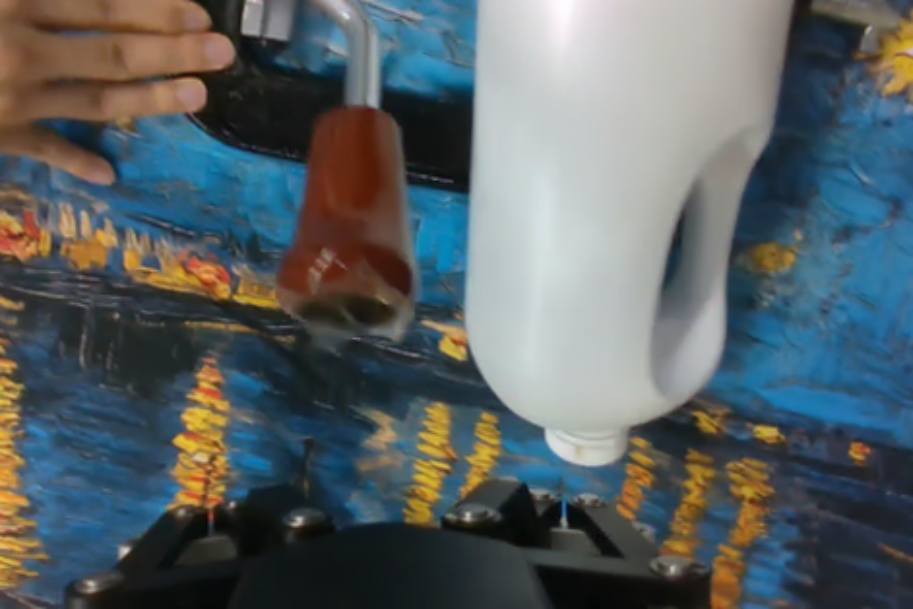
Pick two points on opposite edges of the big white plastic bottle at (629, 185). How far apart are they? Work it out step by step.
True span ~ 12.4 cm
Opposite edges: (472, 179), (743, 190)
Span in pixels = sqrt((743 - 472)**2 + (190 - 179)**2) = 271 px
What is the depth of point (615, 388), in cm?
38.0
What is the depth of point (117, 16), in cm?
39.2
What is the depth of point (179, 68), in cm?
41.0
